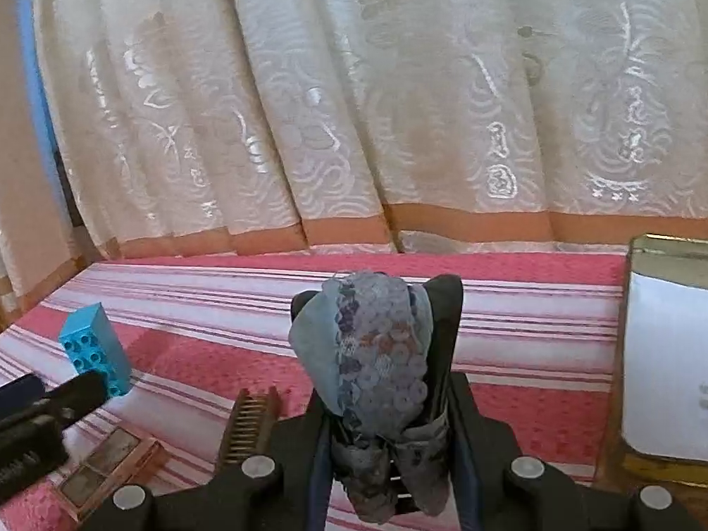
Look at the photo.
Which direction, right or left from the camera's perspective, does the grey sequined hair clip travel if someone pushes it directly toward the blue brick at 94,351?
left
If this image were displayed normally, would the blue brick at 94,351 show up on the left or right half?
left
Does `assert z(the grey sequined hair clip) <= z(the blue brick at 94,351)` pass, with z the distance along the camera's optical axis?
yes
